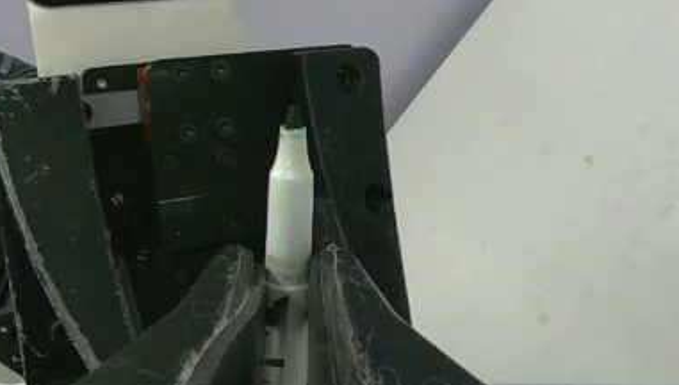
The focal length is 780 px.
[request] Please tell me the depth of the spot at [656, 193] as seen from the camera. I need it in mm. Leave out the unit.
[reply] 501
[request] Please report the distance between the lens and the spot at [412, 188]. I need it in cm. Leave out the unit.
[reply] 68.4
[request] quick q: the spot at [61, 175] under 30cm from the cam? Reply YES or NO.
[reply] YES
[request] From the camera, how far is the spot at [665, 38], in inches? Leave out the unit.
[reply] 22.0
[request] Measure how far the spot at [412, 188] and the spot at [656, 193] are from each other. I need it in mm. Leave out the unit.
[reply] 229
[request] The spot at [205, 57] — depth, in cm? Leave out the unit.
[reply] 19.5
